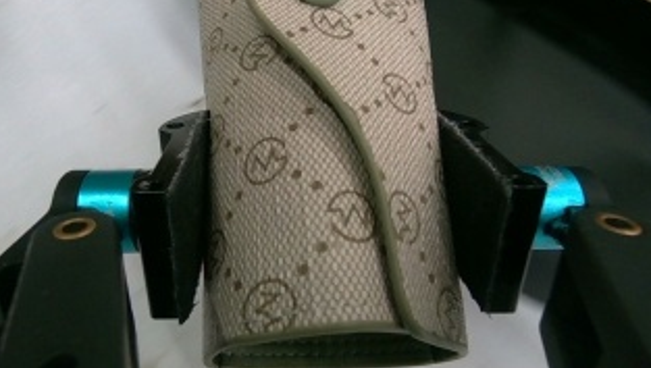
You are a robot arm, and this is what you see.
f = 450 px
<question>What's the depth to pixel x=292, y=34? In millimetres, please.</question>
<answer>About 91 mm</answer>
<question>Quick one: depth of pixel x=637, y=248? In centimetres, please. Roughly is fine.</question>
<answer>About 7 cm</answer>
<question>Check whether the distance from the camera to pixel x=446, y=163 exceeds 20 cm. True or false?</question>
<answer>False</answer>
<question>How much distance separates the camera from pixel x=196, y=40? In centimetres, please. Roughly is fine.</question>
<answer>About 22 cm</answer>
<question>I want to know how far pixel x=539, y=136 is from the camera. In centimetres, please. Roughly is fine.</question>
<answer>About 21 cm</answer>
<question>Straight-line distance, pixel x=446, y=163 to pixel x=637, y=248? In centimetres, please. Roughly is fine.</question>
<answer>About 4 cm</answer>
